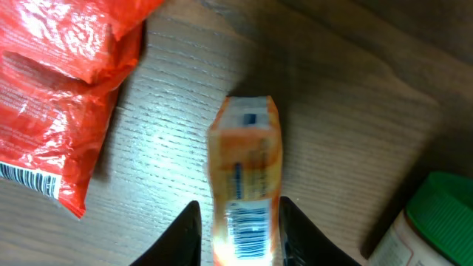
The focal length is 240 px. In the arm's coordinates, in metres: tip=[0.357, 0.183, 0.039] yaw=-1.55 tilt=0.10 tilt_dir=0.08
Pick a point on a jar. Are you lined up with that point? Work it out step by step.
Jar: pixel (427, 239)
Spot straight below the gripper: (233, 219)
Gap right in the image ≈ 0.090 m
Gap up in the image ≈ -0.019 m
Image right, in the arm's axes = (cos(yaw), sin(yaw)) = (cos(-1.55), sin(-1.55)) = (0.021, -1.000)
Image up, in the arm's axes = (-sin(yaw), cos(yaw)) = (1.000, 0.021)
Move = gap right × image right + gap up × image up = 0.090 × (0.021, -1.000) + (-0.019) × (1.000, 0.021) = (-0.017, -0.090) m
Target = tip + move = (0.357, 0.183) + (-0.017, -0.090) = (0.340, 0.093) m
Distance to move = √((-0.017)² + (-0.090)²) = 0.092 m
Lined up (within 0.02 m)? 0.092 ≥ 0.02, so no
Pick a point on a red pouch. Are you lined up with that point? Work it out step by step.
Red pouch: pixel (56, 108)
Spot straight below the gripper: (233, 219)
Gap right in the image ≈ -0.078 m
Gap up in the image ≈ 0.040 m
Image right, in the arm's axes = (cos(yaw), sin(yaw)) = (cos(-1.55), sin(-1.55)) = (0.021, -1.000)
Image up, in the arm's axes = (-sin(yaw), cos(yaw)) = (1.000, 0.021)
Move = gap right × image right + gap up × image up = -0.078 × (0.021, -1.000) + 0.040 × (1.000, 0.021) = (0.038, 0.079) m
Target = tip + move = (0.357, 0.183) + (0.038, 0.079) = (0.395, 0.262) m
Distance to move = √(0.038² + 0.079²) = 0.088 m
Lined up (within 0.02 m)? 0.088 ≥ 0.02, so no
